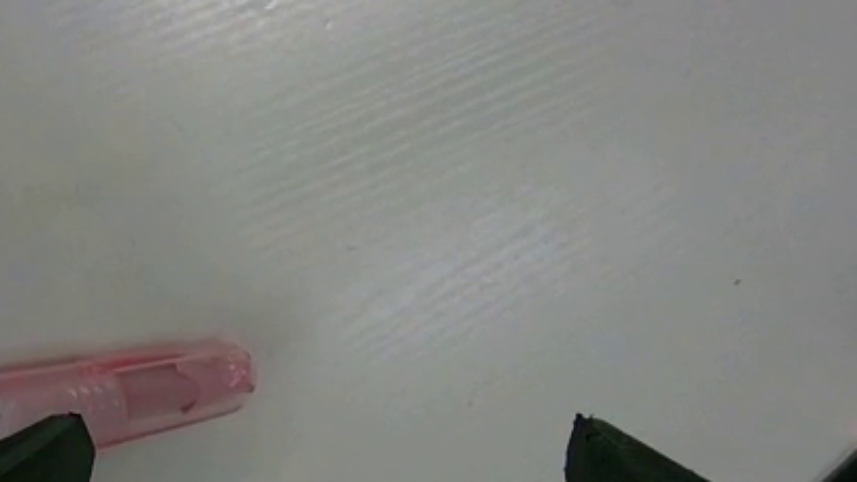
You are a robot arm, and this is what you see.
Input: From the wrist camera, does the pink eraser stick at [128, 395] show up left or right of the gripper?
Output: Left, as far as I can tell.
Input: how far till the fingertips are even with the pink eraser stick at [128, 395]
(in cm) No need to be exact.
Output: About 5 centimetres.
